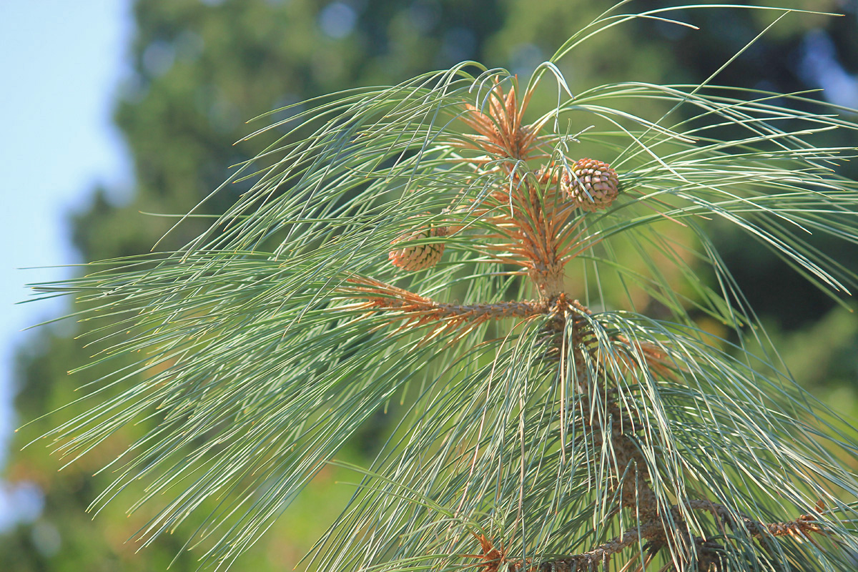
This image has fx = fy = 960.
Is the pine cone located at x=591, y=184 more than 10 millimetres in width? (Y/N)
Y.
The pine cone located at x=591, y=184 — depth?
Approx. 19 inches.
